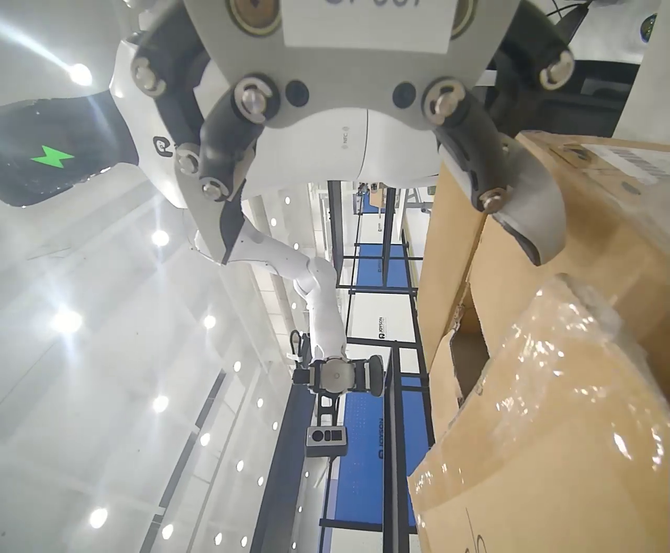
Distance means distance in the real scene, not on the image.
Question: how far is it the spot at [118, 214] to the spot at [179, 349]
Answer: Around 245 centimetres.

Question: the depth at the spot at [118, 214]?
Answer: Maybe 382 centimetres.

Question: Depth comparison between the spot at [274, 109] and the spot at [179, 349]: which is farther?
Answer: The spot at [179, 349] lies farther out.

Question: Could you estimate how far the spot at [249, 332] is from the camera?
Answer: Its depth is about 555 centimetres.

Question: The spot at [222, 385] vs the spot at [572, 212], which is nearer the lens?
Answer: the spot at [572, 212]

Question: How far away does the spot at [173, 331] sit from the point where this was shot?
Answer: Maybe 431 centimetres.

